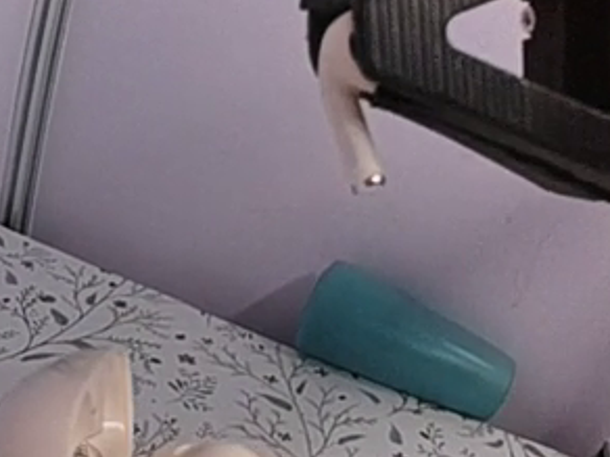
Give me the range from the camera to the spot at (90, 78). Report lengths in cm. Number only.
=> 76
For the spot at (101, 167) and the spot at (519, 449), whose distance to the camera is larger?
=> spot at (101, 167)
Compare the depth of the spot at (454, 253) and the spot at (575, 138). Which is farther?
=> spot at (454, 253)
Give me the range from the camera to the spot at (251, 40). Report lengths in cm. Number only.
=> 71
